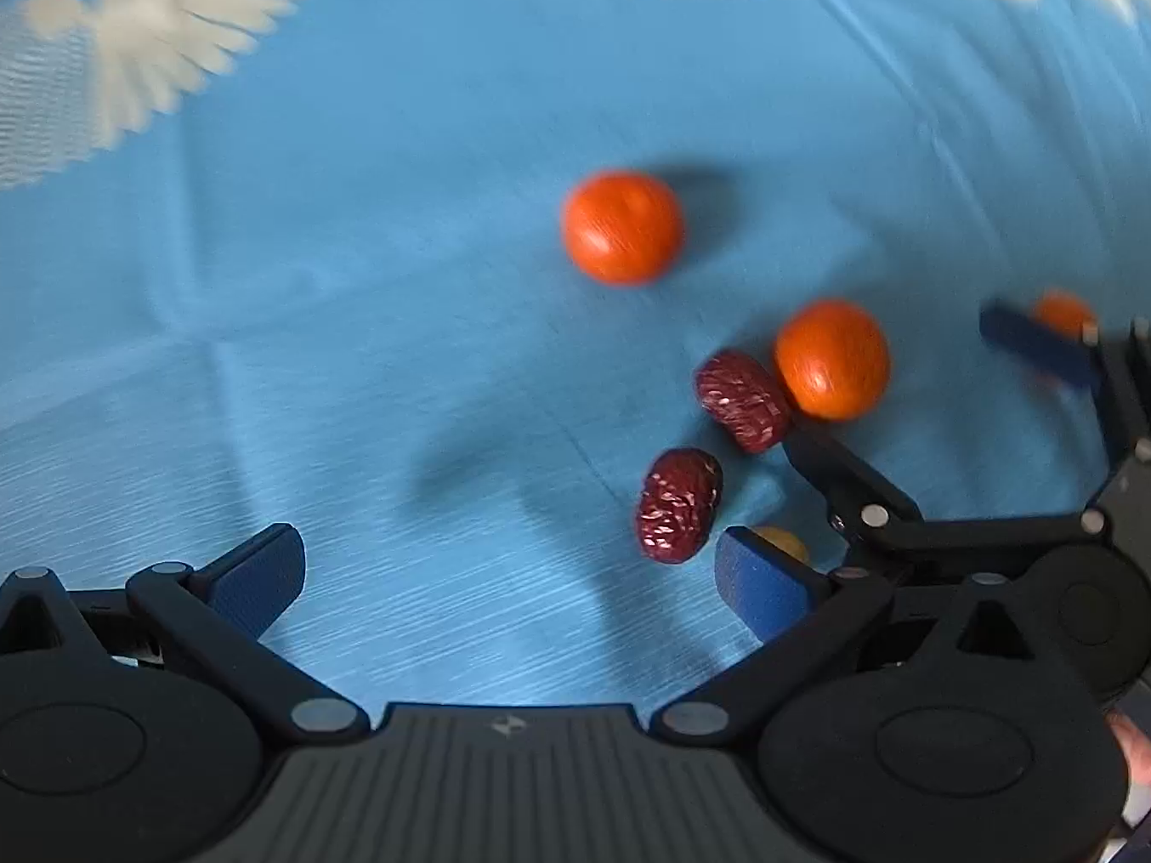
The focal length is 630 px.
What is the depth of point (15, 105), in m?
0.209
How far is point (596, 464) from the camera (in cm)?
16.9
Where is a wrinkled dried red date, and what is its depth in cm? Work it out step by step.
Pixel: (676, 510)
Endpoints: (662, 561), (693, 449)
Size in the image = √((693 − 662)² + (561 − 449)²) = 116 px
Physical size ≈ 3.0 cm
Depth = focal length × physical size / size in the image = 630 × 3.0 / 116 = 16.3 cm
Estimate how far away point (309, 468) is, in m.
0.166
